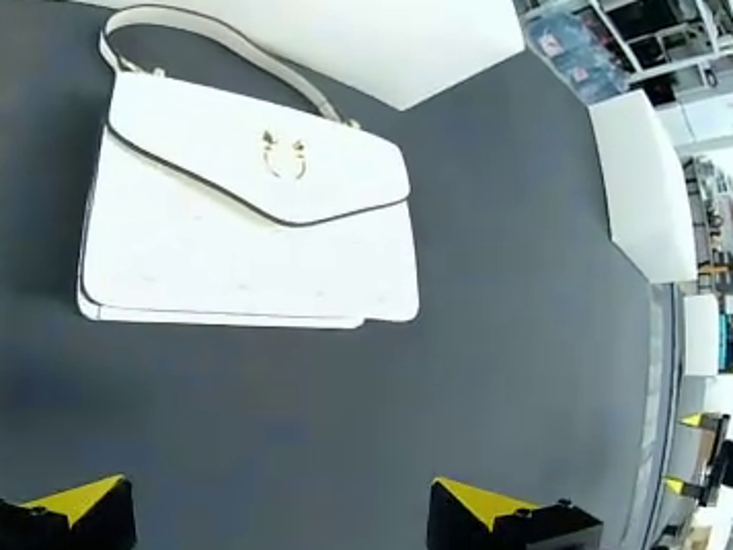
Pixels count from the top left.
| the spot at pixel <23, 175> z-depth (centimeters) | 19.5 |
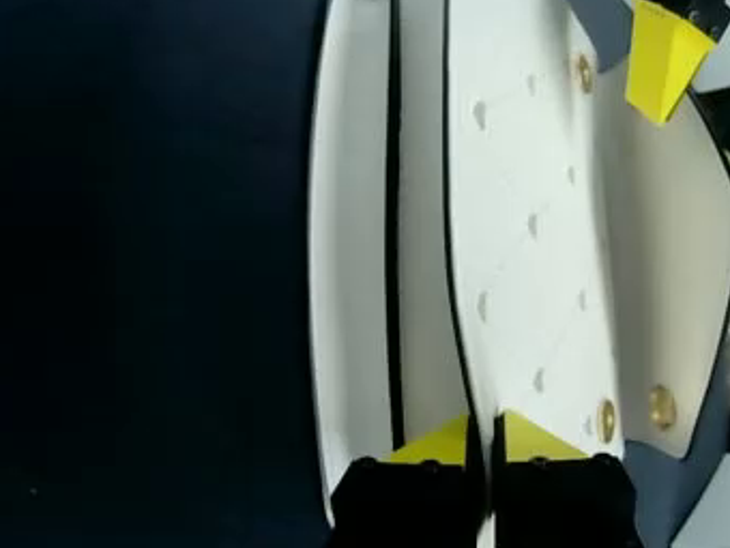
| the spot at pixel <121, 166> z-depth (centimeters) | 10.8 |
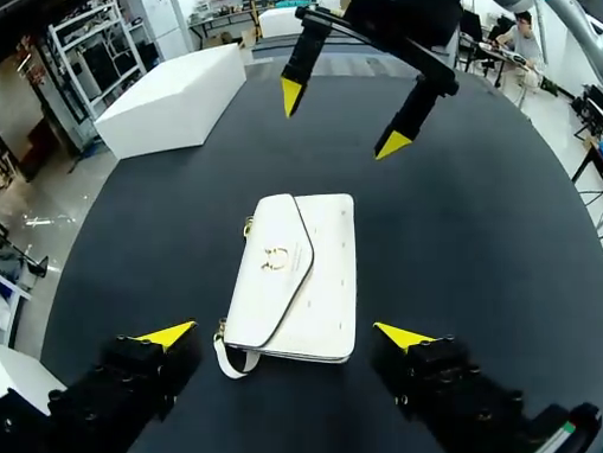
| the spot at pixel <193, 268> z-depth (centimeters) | 34.7 |
